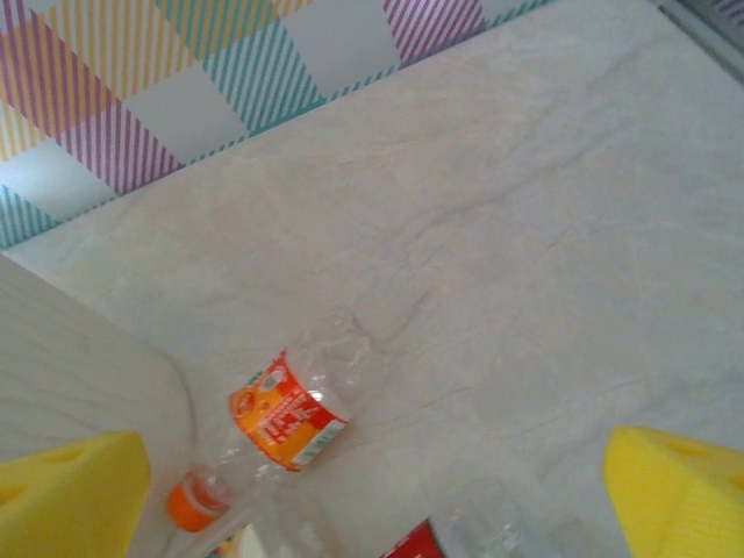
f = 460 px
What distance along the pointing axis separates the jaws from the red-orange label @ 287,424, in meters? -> 0.116
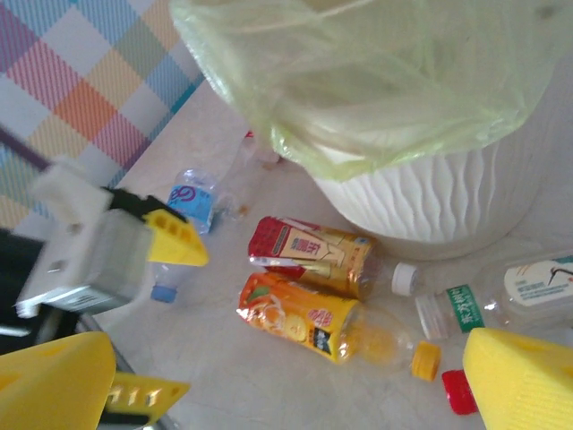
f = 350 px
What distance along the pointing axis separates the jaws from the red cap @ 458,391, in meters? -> 0.115
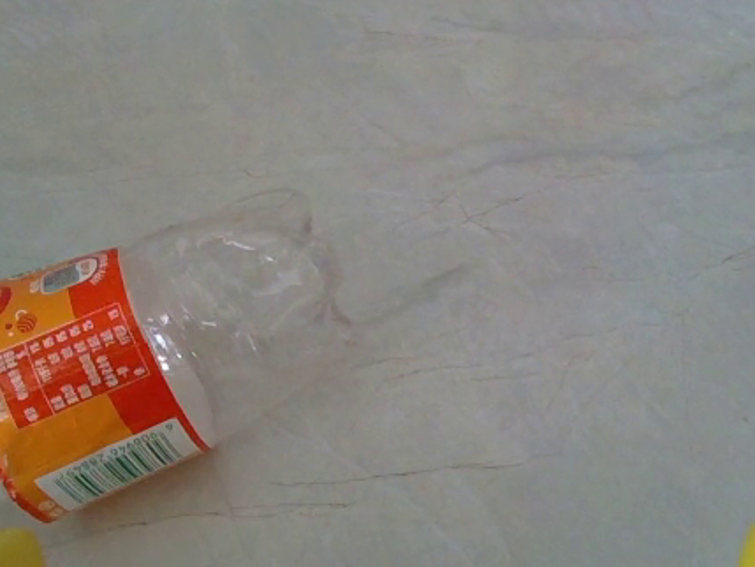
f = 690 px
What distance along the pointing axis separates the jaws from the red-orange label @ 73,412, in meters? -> 0.053
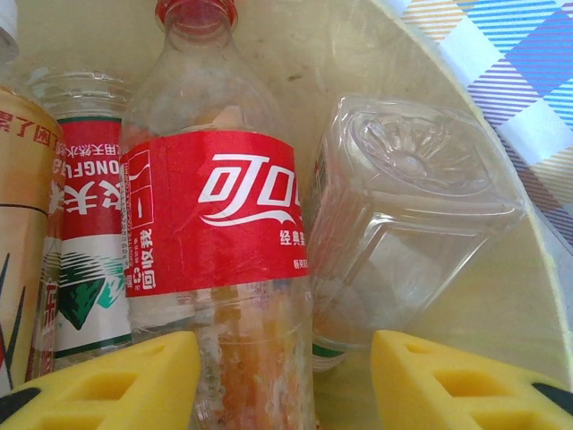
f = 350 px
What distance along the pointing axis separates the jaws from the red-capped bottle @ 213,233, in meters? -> 0.018
